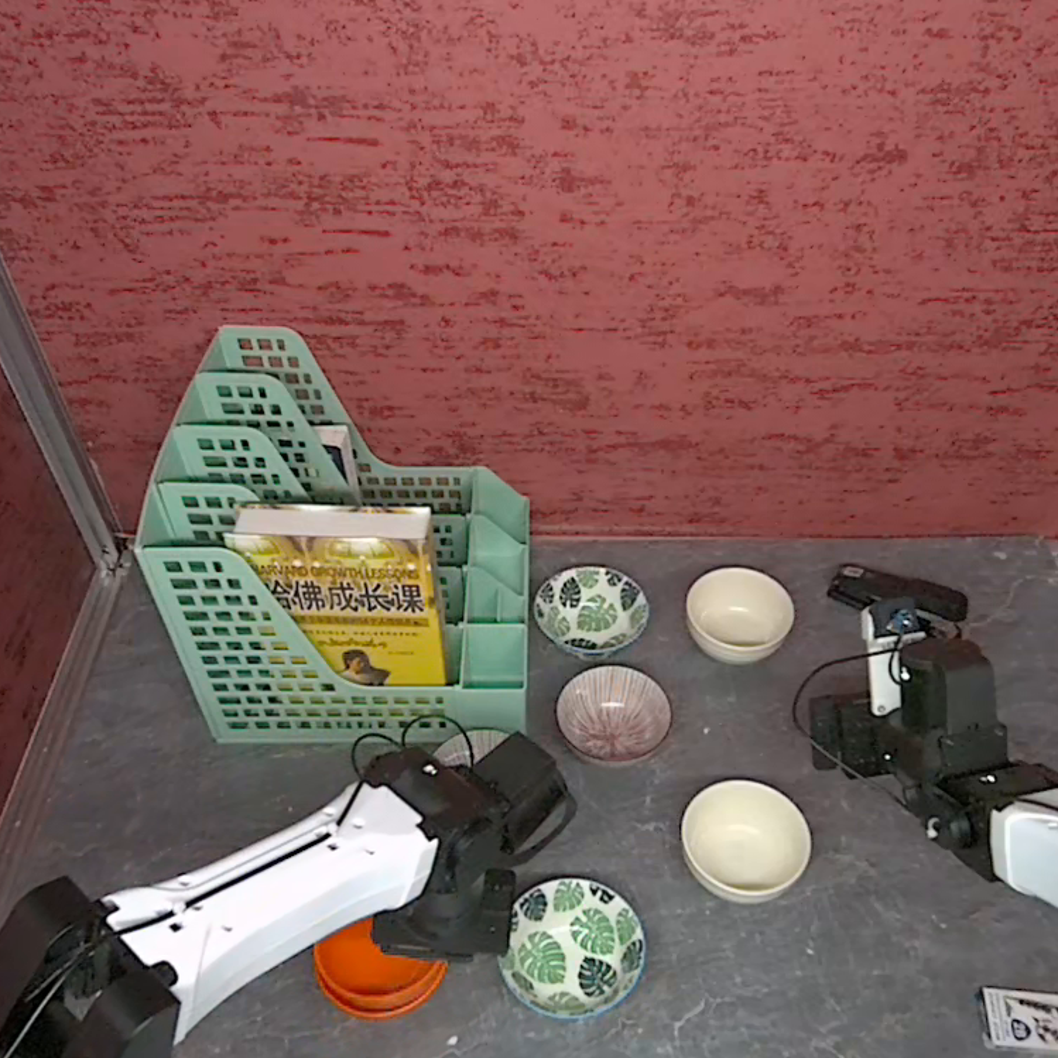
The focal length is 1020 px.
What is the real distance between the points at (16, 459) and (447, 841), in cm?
76.6
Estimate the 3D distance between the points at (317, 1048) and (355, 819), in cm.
38.8
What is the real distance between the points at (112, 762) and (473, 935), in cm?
49.3
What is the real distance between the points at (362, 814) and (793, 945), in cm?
50.2
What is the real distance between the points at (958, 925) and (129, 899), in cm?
73.8
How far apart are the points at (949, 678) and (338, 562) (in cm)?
49.7
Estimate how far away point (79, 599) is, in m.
1.235
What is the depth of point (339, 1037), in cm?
86.4
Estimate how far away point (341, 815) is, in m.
0.570
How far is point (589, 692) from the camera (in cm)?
104.5
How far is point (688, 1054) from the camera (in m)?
0.859
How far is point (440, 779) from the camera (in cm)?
62.6
